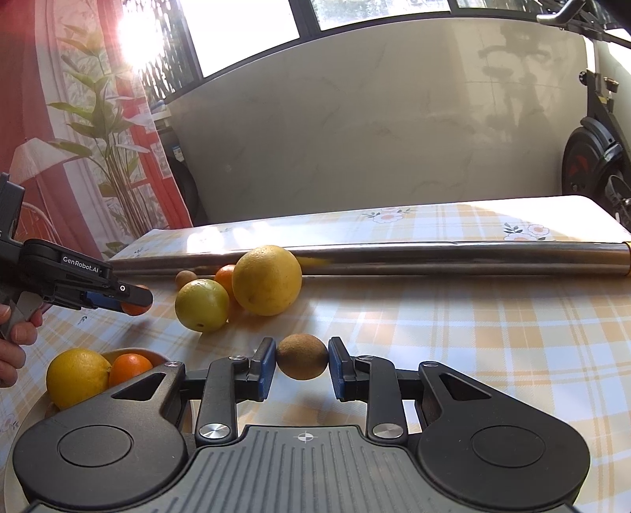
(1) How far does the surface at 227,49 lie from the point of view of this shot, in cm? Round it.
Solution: The distance between the lens and the surface at 227,49 is 130 cm.
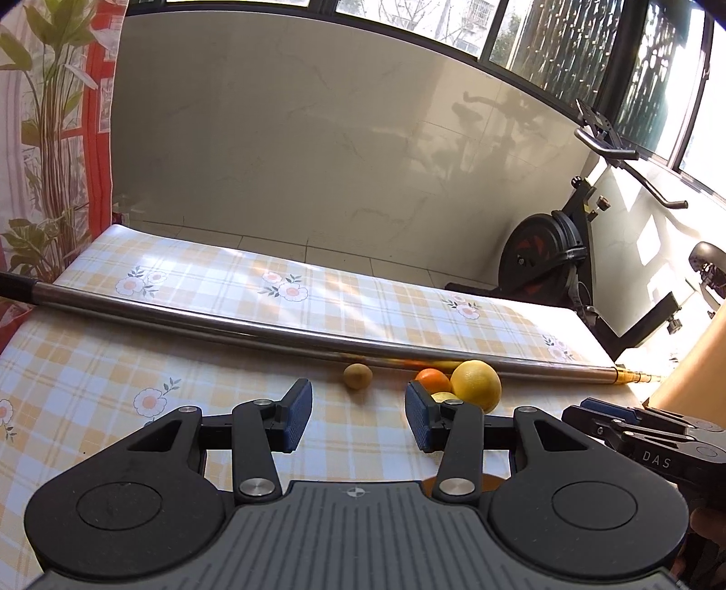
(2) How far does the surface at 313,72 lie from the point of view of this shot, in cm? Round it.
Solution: The distance between the lens and the surface at 313,72 is 106 cm.
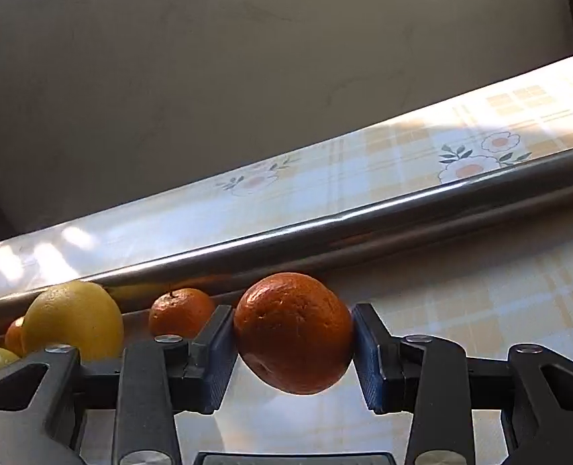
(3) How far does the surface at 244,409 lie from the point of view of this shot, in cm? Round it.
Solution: The distance between the lens and the surface at 244,409 is 21 cm.
